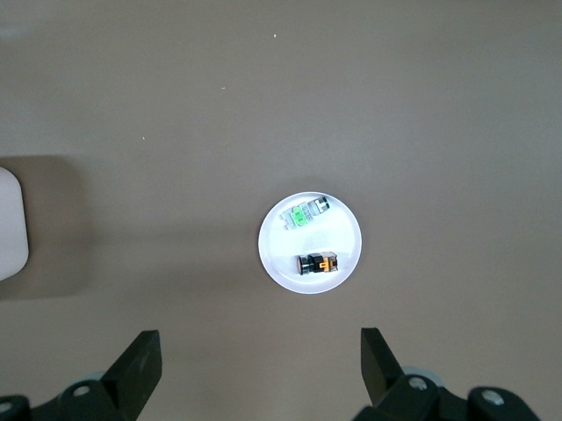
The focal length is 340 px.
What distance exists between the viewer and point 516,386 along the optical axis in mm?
656

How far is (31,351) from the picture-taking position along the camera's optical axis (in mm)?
624

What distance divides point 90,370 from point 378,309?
55.1cm

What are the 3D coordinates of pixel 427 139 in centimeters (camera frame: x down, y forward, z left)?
(-13.1, 61.3, -26.1)

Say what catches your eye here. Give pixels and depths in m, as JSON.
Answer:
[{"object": "white box", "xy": [10, 223], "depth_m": 0.552}, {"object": "small white plate", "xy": [340, 231], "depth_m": 0.620}, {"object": "small green-and-grey switch", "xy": [305, 214], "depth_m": 0.589}, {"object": "orange switch", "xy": [318, 262], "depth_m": 0.591}]

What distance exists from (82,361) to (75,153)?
0.386 m

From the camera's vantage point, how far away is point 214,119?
0.600 m

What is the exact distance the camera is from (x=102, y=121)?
1.952 feet

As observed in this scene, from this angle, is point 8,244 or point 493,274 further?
point 493,274

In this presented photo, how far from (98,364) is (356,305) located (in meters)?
0.495

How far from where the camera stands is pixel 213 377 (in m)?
0.637

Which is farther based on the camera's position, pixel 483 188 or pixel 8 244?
pixel 483 188

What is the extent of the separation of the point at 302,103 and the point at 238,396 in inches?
21.98

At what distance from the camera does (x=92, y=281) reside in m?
0.617

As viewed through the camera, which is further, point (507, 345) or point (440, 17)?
point (507, 345)

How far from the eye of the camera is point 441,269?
0.633m

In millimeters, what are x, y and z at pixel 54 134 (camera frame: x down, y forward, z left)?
(-137, 594, 404)

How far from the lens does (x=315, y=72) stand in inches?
23.56
